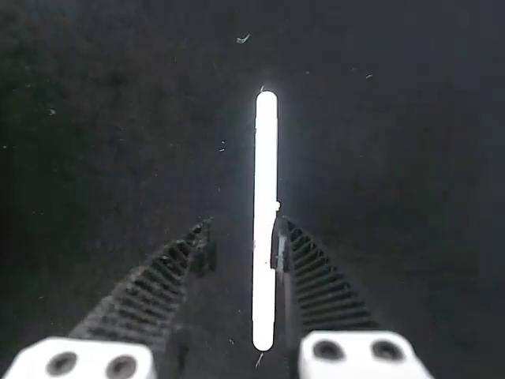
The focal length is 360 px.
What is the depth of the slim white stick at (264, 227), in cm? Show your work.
Physical size ≈ 14.9 cm
Endpoints: (262, 351), (267, 92)
Size in the image = sqrt((267 - 262)^2 + (351 - 92)^2) = 259 px
Depth = focal length * physical size / size in the image = 360 * 14.9 / 259 = 20.7 cm
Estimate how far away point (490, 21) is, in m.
0.233
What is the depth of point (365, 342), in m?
0.078
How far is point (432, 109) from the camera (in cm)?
22.5
